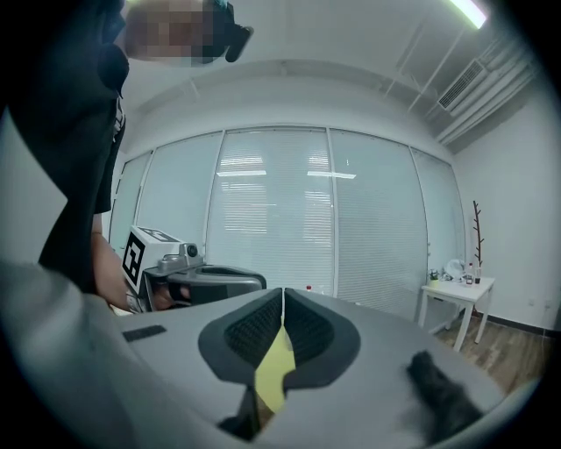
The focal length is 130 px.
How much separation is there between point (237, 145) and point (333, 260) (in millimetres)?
1417

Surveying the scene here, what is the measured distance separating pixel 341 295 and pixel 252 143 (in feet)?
5.39

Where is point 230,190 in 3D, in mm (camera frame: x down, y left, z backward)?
(-299, 467, -1130)

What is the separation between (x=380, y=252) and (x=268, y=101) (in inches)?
80.66

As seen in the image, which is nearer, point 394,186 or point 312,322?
point 312,322

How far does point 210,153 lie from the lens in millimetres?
1194

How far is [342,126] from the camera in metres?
1.17

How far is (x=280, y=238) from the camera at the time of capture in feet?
3.48

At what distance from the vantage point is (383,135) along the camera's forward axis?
3.757 feet

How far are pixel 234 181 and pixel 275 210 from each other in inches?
18.59

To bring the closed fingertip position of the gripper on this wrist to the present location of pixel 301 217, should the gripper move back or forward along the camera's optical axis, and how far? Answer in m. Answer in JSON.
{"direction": "forward", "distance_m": 0.973}

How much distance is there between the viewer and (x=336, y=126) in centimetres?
116.7

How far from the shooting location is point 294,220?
1078 mm

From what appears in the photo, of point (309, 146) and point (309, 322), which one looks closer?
point (309, 322)

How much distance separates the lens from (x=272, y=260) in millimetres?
1040

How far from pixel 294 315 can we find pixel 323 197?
1110 mm

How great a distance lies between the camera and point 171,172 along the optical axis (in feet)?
3.91

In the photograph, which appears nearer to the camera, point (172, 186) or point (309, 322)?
point (309, 322)

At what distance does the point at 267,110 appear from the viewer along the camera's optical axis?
1.24 meters

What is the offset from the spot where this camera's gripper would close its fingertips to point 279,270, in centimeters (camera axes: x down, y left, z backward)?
(32.2, 1.4, -92.1)

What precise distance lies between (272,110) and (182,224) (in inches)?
61.70

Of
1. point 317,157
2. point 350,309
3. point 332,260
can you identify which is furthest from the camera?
point 317,157

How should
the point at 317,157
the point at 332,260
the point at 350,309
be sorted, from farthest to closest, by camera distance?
the point at 317,157
the point at 332,260
the point at 350,309

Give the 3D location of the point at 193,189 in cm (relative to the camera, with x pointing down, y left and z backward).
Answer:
(-33.5, 87.2, -114.1)

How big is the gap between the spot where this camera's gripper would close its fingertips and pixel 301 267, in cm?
98.0

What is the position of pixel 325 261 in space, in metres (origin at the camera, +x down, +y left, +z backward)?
(0.309, -0.357, -1.027)

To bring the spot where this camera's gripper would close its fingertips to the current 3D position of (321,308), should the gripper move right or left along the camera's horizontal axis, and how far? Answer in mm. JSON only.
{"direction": "right", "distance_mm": 30}
